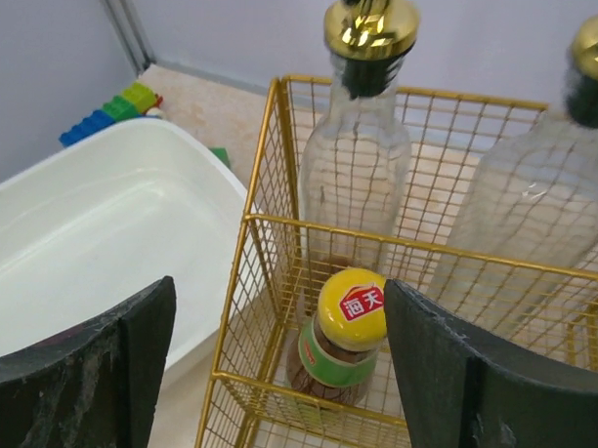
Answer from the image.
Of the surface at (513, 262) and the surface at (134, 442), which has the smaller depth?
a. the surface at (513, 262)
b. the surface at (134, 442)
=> b.
